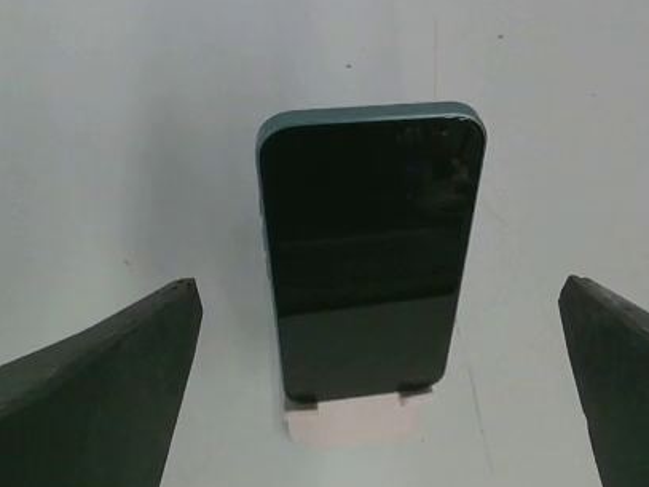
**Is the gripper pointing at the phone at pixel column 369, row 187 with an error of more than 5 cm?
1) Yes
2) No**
2

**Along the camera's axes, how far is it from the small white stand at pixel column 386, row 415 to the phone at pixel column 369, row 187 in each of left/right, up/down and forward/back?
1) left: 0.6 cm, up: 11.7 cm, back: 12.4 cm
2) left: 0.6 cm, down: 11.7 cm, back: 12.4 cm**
1

